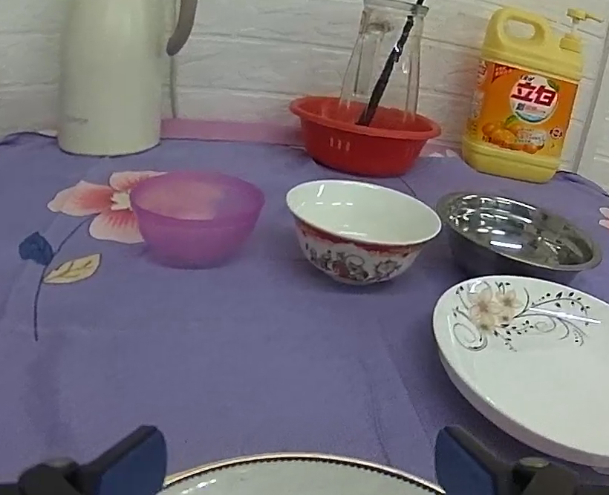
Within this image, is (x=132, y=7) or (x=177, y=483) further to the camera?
(x=132, y=7)

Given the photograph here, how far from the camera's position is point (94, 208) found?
0.459 metres

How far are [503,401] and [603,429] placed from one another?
0.216ft

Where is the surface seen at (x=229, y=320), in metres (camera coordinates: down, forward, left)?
(0.044, 0.333, 0.045)

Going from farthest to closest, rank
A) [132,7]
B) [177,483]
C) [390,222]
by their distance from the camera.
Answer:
[132,7] > [390,222] > [177,483]

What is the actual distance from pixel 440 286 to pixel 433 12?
0.482 meters

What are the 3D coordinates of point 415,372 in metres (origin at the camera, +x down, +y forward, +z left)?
(0.072, 0.310, -0.064)

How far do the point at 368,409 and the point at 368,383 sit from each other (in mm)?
22

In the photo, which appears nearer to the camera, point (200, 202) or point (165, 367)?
point (165, 367)

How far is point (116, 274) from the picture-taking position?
1.193 feet

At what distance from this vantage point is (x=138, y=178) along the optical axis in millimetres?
532

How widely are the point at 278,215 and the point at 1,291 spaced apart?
0.807 feet

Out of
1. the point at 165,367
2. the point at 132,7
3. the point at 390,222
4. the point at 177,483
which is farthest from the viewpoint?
the point at 132,7

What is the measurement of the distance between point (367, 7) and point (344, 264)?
35.4 centimetres

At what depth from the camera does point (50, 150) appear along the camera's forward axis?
59.7cm

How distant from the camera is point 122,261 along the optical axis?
381 millimetres

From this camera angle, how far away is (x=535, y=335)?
1.148 ft

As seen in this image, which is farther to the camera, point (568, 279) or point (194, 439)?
point (568, 279)

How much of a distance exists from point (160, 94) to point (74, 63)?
11.2 centimetres

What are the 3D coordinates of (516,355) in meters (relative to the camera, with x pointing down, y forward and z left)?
(0.067, 0.327, -0.134)

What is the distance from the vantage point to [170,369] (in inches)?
11.23

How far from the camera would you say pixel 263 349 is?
0.312m

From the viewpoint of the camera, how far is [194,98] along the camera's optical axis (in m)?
0.722
